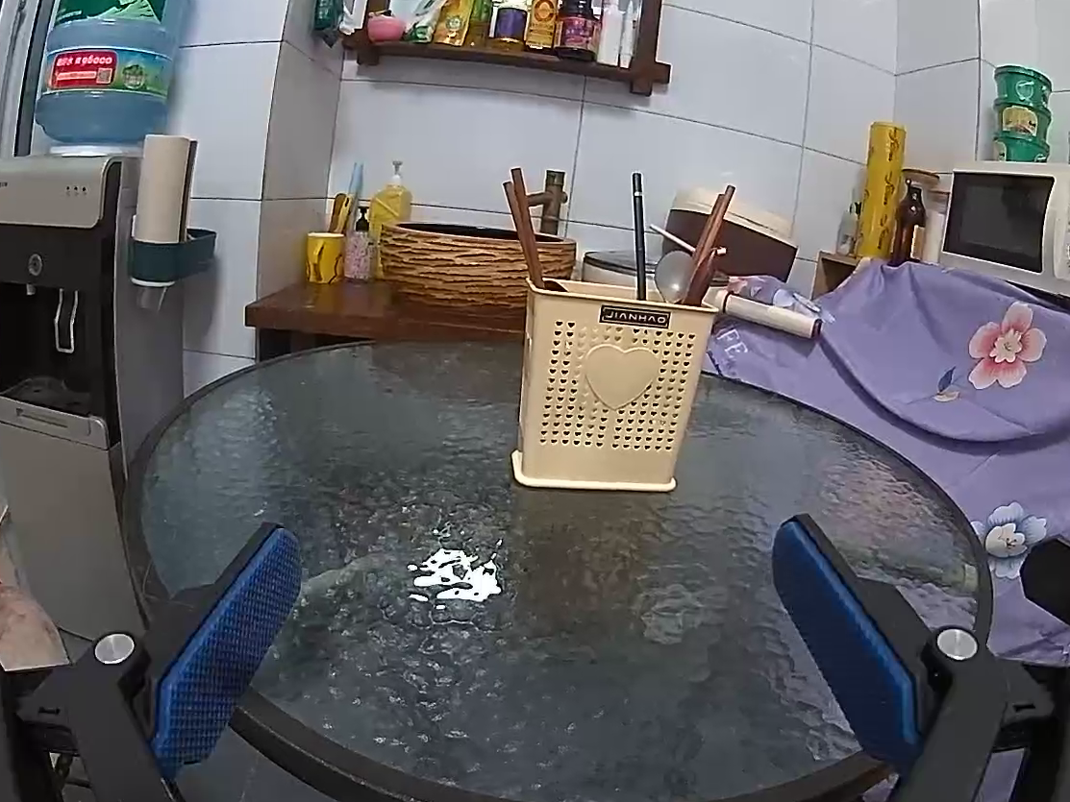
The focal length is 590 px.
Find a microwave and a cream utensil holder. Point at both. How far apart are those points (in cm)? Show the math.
Microwave: pixel (1032, 226), depth ≈ 79.6 cm
Cream utensil holder: pixel (611, 364), depth ≈ 43.6 cm
Difference across the image ≈ 90.6 cm
Depth difference = 79.6 - 43.6 = 36.0 cm
Total distance = √(difference across the image² + depth difference²) = √(90.6² + 36.0²) = 97.5 cm
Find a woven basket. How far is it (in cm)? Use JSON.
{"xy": [445, 265], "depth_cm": 99.2}
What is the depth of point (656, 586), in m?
0.343
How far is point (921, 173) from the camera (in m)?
1.168
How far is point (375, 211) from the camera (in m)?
1.293
